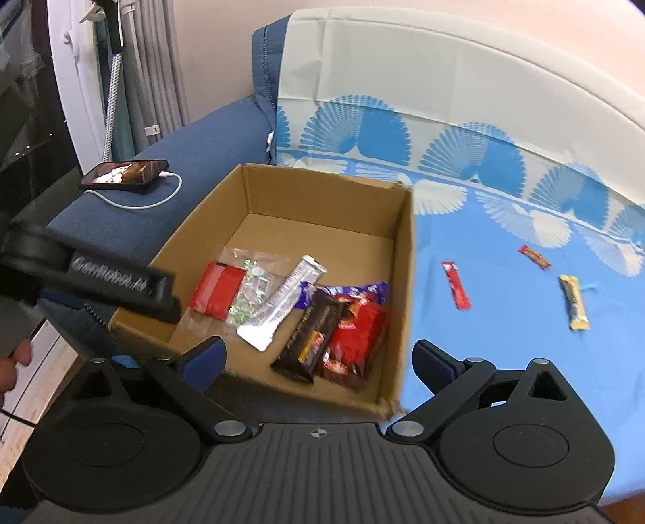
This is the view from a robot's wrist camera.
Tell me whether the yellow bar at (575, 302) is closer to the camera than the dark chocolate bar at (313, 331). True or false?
False

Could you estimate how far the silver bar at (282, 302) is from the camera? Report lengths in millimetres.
388

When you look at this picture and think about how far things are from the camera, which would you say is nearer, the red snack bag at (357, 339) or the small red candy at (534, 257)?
red snack bag

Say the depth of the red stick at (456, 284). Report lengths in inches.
18

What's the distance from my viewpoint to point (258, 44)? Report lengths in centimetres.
59

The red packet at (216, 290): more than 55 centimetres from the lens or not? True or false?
False

